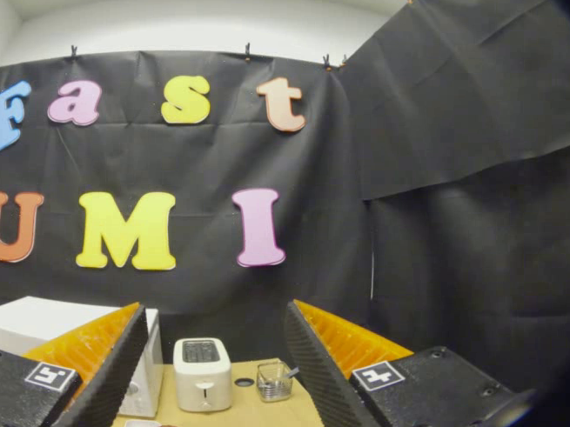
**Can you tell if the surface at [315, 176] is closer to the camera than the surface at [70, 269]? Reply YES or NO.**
NO

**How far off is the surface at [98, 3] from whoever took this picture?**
roughly 115.7 cm

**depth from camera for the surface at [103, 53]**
roughly 86.3 cm

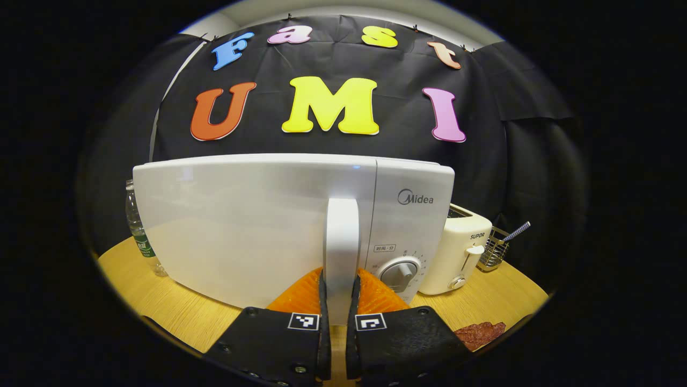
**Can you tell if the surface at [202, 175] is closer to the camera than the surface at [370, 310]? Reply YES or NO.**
NO

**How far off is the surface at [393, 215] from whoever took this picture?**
roughly 12.4 cm

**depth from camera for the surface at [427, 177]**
roughly 11.7 cm

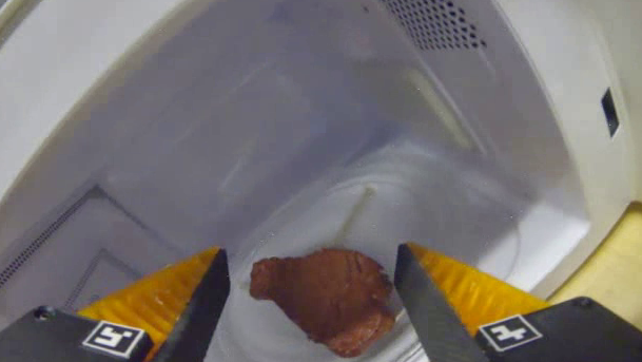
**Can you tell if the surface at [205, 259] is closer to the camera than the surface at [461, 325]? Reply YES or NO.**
NO

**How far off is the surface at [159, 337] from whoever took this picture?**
roughly 7.9 cm

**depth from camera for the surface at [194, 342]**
roughly 9.3 cm

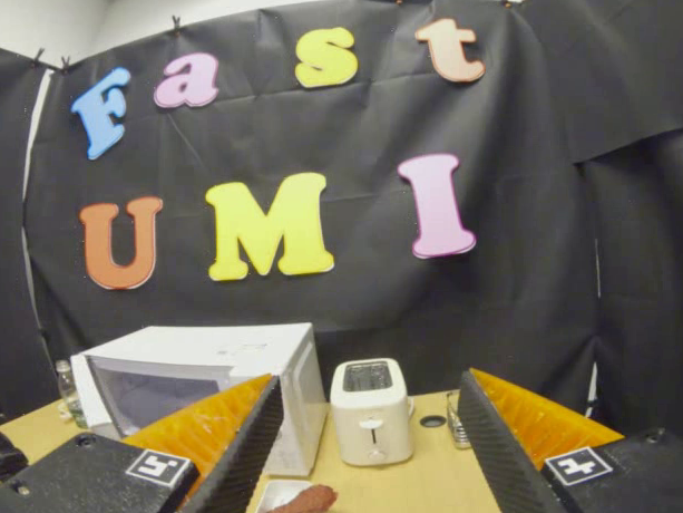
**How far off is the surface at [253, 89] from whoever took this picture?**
roughly 98.0 cm

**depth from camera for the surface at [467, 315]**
roughly 90.3 cm

